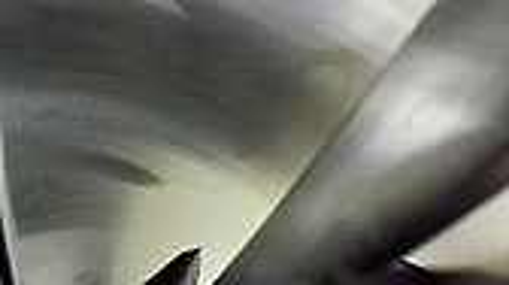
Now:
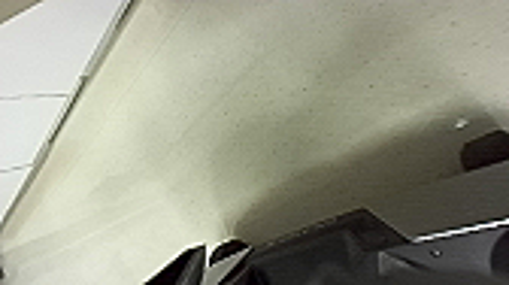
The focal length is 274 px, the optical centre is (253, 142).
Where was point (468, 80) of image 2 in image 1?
out of view
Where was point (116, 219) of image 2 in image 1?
out of view
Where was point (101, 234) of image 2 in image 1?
out of view
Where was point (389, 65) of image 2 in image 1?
out of view
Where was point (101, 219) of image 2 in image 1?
out of view
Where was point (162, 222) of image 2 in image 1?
out of view
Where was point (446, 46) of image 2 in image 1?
out of view
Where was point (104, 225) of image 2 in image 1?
out of view
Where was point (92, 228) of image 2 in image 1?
out of view
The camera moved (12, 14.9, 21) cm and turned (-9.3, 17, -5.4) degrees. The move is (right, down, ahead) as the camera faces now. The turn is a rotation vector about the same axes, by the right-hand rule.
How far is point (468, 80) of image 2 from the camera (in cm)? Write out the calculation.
In image 1: out of view, so can't triangulate
Depth by eye ≈ 46.1 cm
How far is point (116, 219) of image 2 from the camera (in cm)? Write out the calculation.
In image 1: out of view, so can't triangulate
Depth by eye ≈ 105.2 cm
